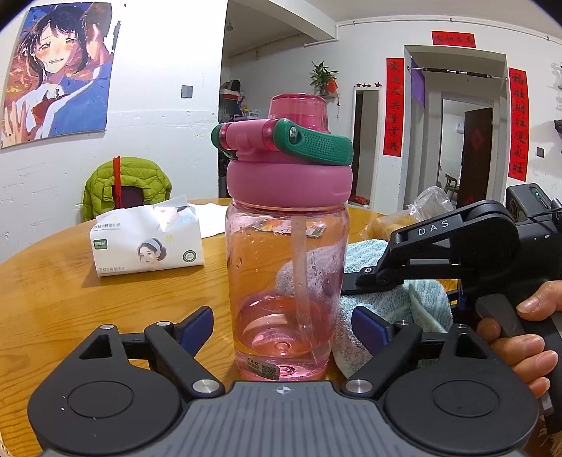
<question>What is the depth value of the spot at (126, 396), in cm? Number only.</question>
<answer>4.9</answer>
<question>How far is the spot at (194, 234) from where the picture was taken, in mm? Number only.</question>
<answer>327</answer>
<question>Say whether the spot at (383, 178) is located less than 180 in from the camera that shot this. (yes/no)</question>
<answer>Yes.</answer>
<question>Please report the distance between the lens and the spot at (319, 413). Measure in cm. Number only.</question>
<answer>5.0</answer>
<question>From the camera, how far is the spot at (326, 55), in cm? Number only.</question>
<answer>244.8</answer>
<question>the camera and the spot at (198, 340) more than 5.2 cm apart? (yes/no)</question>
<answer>Yes.</answer>
